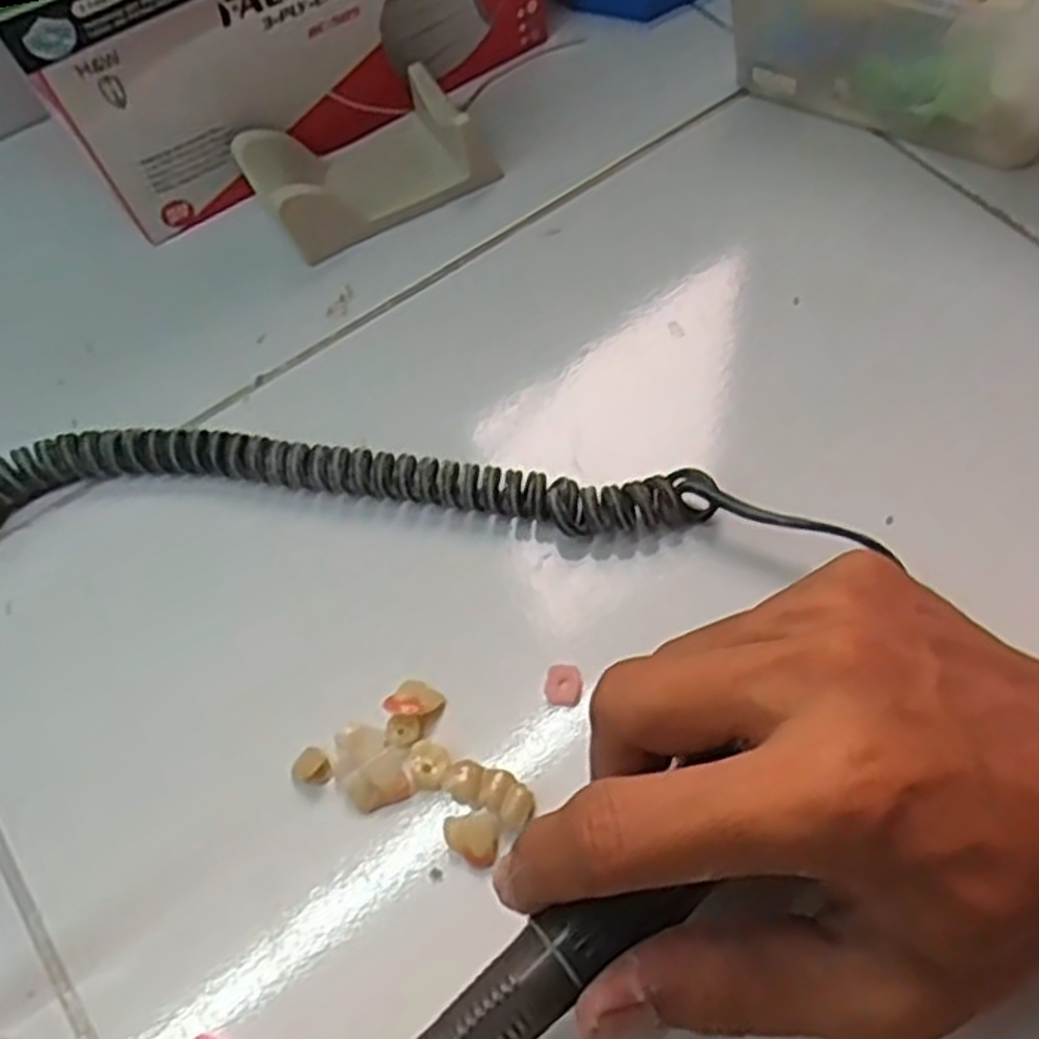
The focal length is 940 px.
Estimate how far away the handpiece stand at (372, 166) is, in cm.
38.1
